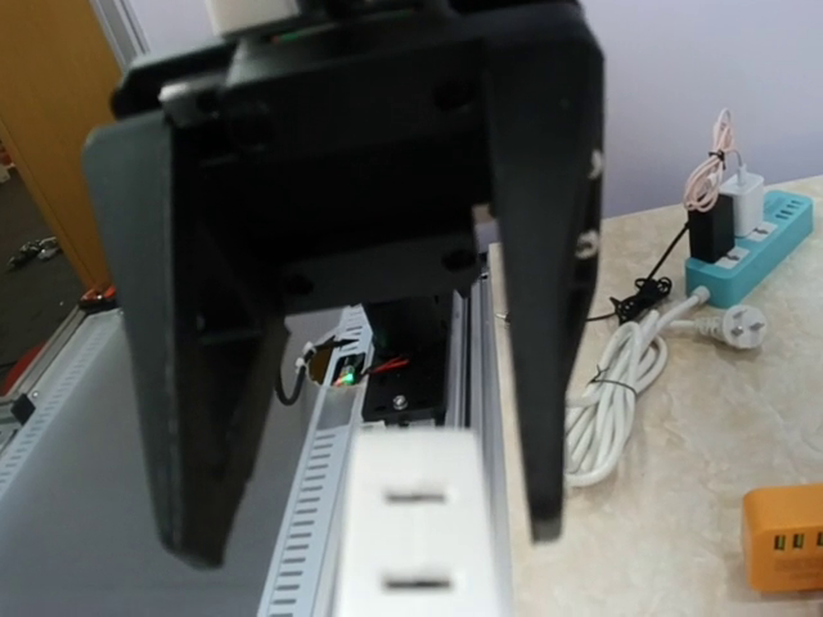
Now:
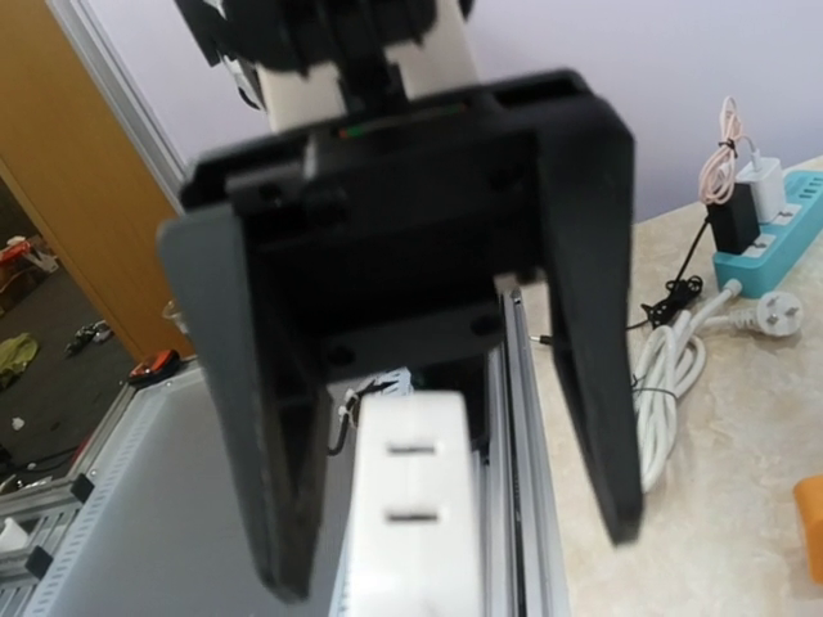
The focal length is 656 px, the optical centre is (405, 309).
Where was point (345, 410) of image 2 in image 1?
[302, 362]
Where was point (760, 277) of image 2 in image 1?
[730, 288]
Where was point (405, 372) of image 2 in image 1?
[366, 328]
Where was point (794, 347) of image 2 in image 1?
[753, 361]
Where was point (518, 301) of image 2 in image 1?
[485, 276]
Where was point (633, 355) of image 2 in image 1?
[595, 344]
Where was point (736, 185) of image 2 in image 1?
[719, 196]
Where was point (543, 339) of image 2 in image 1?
[506, 318]
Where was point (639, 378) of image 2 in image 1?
[602, 369]
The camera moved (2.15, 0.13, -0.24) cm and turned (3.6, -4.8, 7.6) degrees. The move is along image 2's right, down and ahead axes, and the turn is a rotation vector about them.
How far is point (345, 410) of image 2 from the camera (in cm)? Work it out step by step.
In image 1: (302, 362)
Lens distortion: small
Without the rotation = (302, 362) rotated by (-3.6, 4.8, -7.6) degrees = (368, 413)
Shift in x = 368 - 345 = 23 px
Pixels from centre = 368 - 405 = -37 px
Depth = (focal length · move right - pixels from centre · move ahead) / shift = (656 · 2.15 - (-37) · (-0.24)) / 23 = (1410.4 - 8.88) / 23 = 1401.52 / 23 = 60.9 cm
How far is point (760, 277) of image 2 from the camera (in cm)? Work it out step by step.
In image 1: (730, 288)
Lens distortion: too large to triangulate
Estimated depth ≈ 48.3 cm
